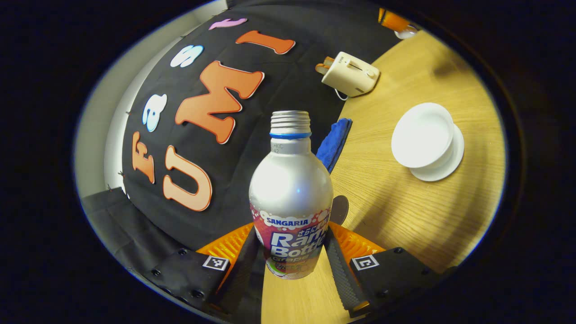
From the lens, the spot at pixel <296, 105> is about 53.4 cm away.
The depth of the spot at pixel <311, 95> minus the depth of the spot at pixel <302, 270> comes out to 42.7 cm.
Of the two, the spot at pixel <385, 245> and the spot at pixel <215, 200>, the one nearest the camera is the spot at pixel <385, 245>.
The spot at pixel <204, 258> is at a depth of 6.2 cm.
